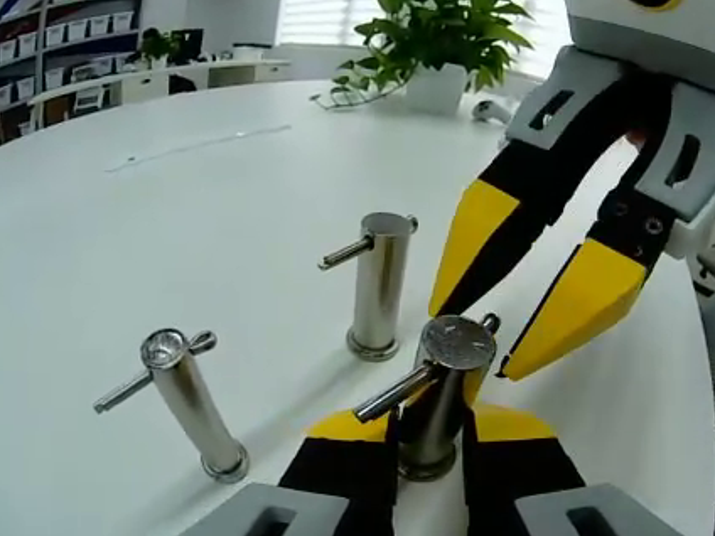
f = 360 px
> i need the depth for the spot at (368, 267)
Reply in plain English.
5.4in.
> Along the optical axis, what's the offset from the spot at (280, 420) to the spot at (191, 58)? Reply in plain English.
Looks like 104.5in.
> How distant is the spot at (329, 238) from the spot at (191, 58)? Reply in plain English.
142.8in or so.
